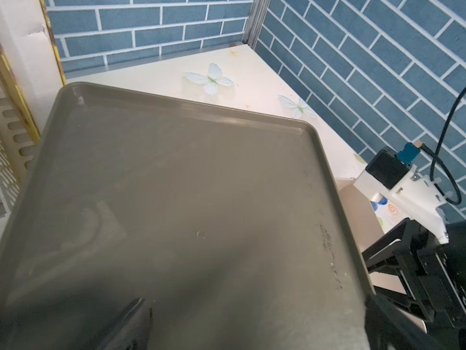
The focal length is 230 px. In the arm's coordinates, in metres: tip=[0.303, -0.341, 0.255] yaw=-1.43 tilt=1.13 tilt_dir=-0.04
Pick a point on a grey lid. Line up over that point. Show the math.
Grey lid: pixel (178, 204)
Where the gripper would land: (234, 310)
Error right in the image ≈ -0.039 m
Error up in the image ≈ 0.051 m
Image right, in the arm's axes = (cos(yaw), sin(yaw)) = (cos(-1.43), sin(-1.43)) = (0.140, -0.990)
Image up, in the arm's axes = (-sin(yaw), cos(yaw)) = (0.990, 0.140)
Move = error right · image right + error up · image up = -0.039 · (0.140, -0.990) + 0.051 · (0.990, 0.140) = (0.045, 0.046) m
Target = tip + move = (0.303, -0.341) + (0.045, 0.046) = (0.348, -0.295) m
Distance to move = √(0.045² + 0.046²) = 0.064 m
Lined up already (within 0.02 m)? 0.064 ≥ 0.02, so no
